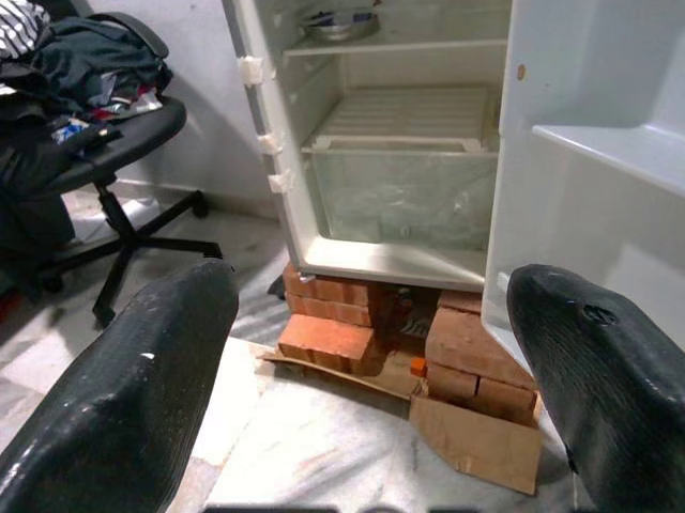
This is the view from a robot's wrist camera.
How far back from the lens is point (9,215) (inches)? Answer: about 36.6 in
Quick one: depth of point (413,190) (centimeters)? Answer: about 82.8 cm
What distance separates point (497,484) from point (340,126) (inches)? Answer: about 28.2 in
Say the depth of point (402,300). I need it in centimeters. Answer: about 107.6 cm
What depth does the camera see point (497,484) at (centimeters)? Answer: about 76.5 cm
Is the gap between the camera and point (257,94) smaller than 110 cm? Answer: yes
